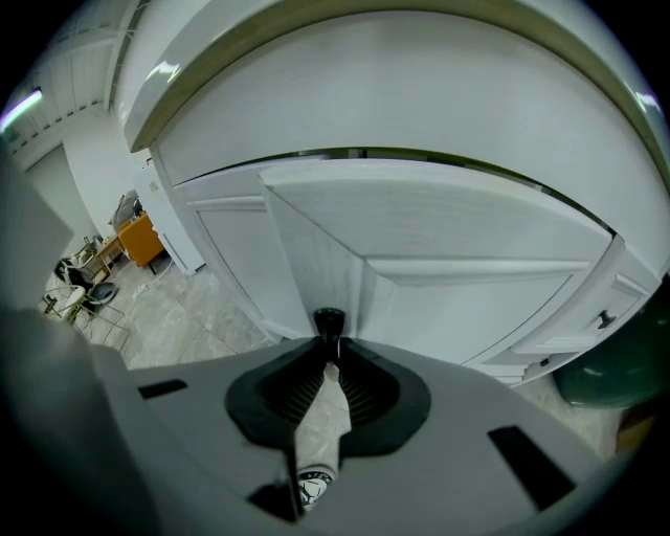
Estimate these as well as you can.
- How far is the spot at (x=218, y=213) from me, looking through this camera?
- Looks like 7.5 inches.
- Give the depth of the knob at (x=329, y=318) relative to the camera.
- I'd estimate 4.0 inches.
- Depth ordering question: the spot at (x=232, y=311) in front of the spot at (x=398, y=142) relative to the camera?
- Nope.
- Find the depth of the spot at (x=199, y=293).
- The spot at (x=199, y=293) sits about 34.0 inches away.
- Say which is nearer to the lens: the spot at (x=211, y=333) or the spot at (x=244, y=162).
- The spot at (x=244, y=162), I think.
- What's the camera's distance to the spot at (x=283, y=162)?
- Estimated at 4.5 inches.
